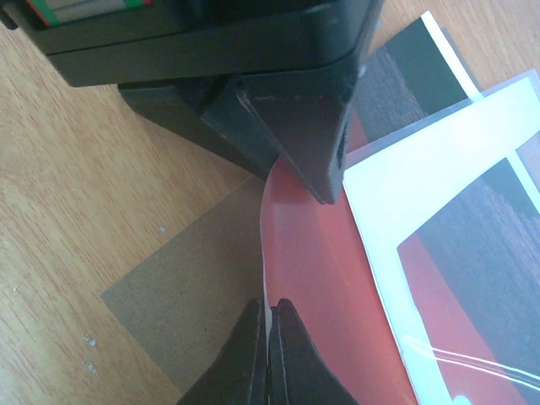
Query: Tell me how much farther the gripper must advance to line up with the brown backing board at (186, 294).
Result: Approximately 3.1 centimetres.
Query: Is the brown backing board at (186, 294) leftward or rightward of the gripper?
Result: Left, that's it.
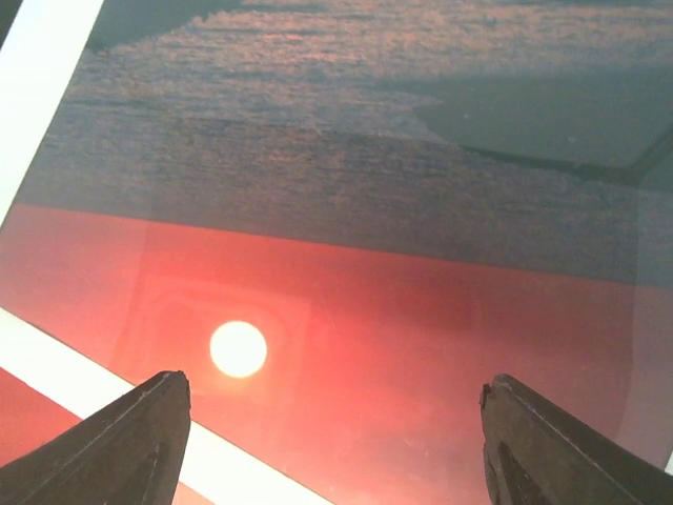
Query: Tell me how much farther the gripper must advance to line up with the white sun.
Result: Approximately 7.0 centimetres.
Query: Is the white sun leftward or rightward of the gripper?
Result: Left, that's it.
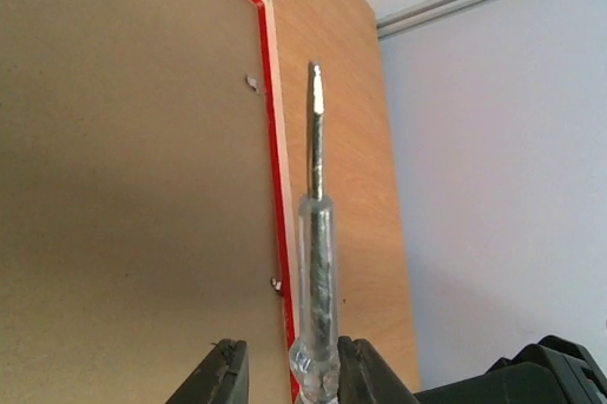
Query: Tell me how much farther the gripper must advance to line up with the backing board at (72, 158).
Result: Approximately 15.1 centimetres.
Query: Is the backing board at (72, 158) leftward or rightward of the gripper?
Result: Left, that's it.
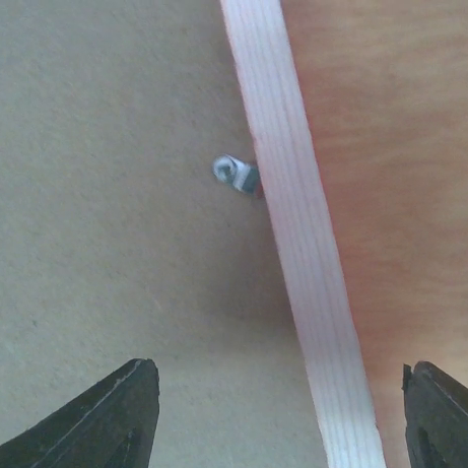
Query: Tell me how much farther the gripper must advance to line up with the board at (89, 204).
Result: Approximately 4.9 centimetres.
Query: Is the board at (89, 204) leftward or rightward of the gripper?
Result: Left, that's it.
